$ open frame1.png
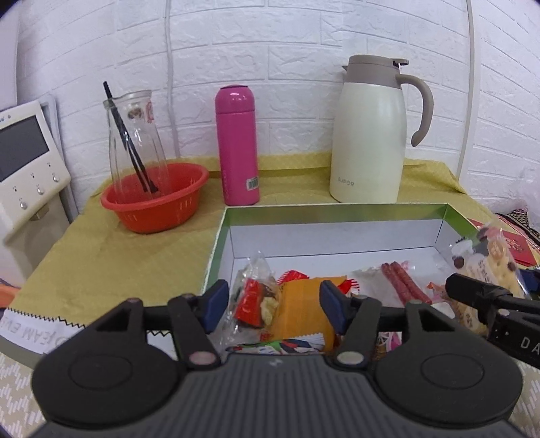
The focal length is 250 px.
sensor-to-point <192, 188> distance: 33.9 cm
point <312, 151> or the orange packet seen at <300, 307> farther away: Point <312, 151>
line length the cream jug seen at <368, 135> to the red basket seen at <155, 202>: 32.9 cm
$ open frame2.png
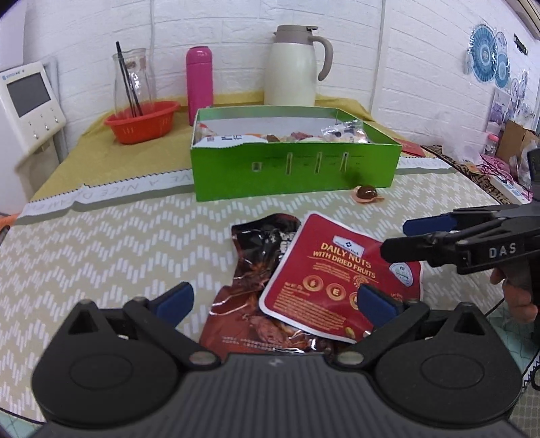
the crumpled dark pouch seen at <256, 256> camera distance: 20.8 cm
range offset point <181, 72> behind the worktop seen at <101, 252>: 32.3 cm
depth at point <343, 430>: 3.4 cm
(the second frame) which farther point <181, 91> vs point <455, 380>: Point <181, 91>
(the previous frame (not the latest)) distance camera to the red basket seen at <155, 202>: 30.4 cm
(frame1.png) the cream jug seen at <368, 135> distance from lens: 36.2 cm
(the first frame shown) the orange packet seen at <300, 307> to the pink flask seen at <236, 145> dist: 27.9 cm
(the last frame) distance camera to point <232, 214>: 27.8 cm
